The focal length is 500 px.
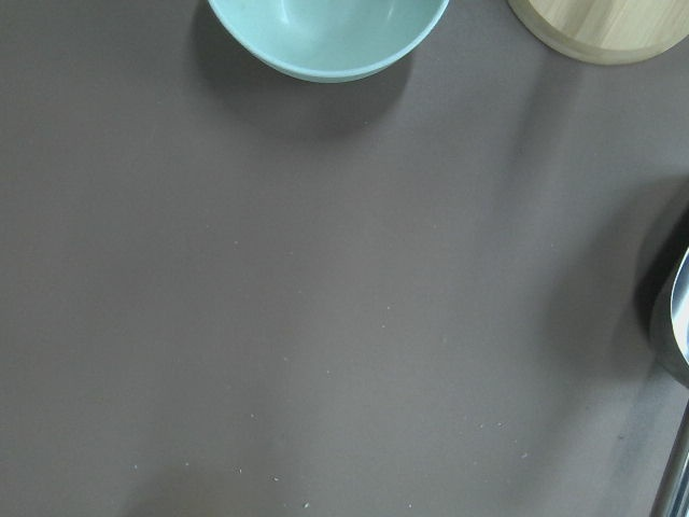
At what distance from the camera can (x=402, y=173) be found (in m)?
0.308

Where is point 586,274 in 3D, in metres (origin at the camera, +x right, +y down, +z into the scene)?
(0.152, 0.011, 0.314)

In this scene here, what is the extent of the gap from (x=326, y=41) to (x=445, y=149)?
97 mm

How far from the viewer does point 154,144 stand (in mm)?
300

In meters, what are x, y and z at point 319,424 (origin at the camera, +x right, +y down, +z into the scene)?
(-0.016, 0.103, 0.307)

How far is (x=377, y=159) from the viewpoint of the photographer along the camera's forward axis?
307 mm

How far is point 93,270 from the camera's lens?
0.299 m

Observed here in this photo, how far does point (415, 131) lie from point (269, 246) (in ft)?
0.375

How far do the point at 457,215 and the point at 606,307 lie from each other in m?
0.112

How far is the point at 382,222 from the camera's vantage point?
1.009 ft

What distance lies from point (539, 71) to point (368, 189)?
131mm

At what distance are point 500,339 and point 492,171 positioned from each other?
0.105 m

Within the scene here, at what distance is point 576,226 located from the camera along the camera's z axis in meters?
0.314

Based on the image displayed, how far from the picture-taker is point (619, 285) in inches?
12.40

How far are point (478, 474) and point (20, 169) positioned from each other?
1.101ft

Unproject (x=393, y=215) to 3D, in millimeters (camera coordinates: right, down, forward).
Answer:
(29, -25, 308)

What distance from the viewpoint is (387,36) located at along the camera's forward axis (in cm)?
27.9

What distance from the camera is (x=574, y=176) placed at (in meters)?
0.314
